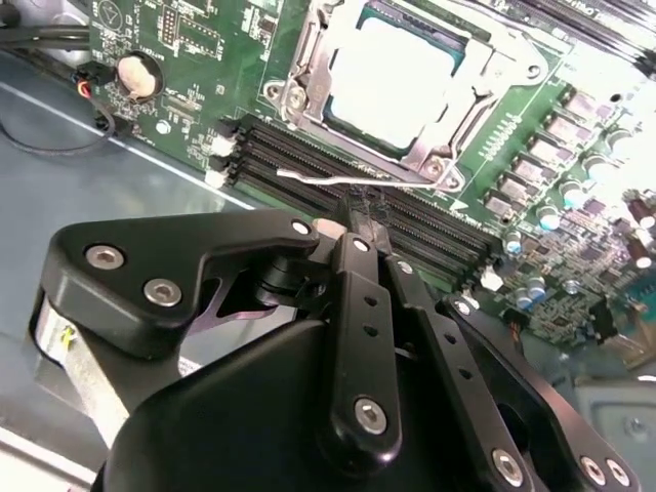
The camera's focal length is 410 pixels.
Operator: Camera distance of the cpu cover at [359, 132]? [millimetres] Leave out the unit.
Robot: 183
Operator: Camera distance of the thin silvery locking lever at [306, 179]? [millimetres] Leave out the unit.
Robot: 210
Operator: Camera distance of the surface at [529, 352]? [millimetres] Leave out the unit.
Robot: 226
Operator: Camera distance of the surface at [40, 231]? [millimetres] Leave out the unit.
Robot: 171
Operator: Camera distance of the surface at [192, 216]? [millimetres] Leave out the unit.
Robot: 93
Operator: Camera distance of the surface at [280, 343]? [millimetres] Leave out the unit.
Robot: 78
